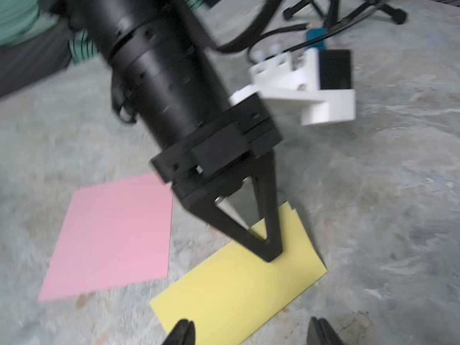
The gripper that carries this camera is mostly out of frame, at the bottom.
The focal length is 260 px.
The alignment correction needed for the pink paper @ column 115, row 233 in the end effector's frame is 13.2 cm left and 6.3 cm down.
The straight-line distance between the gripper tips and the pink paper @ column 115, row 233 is 20.8 cm.
